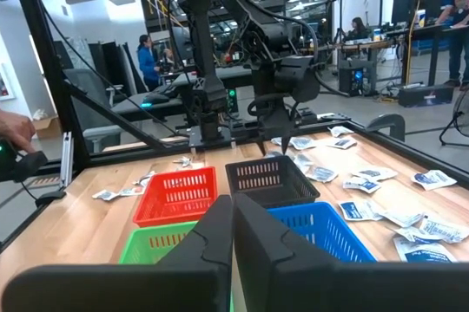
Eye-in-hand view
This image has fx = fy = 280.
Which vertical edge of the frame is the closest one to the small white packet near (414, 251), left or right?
Right
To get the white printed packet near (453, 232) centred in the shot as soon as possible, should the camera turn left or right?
Right
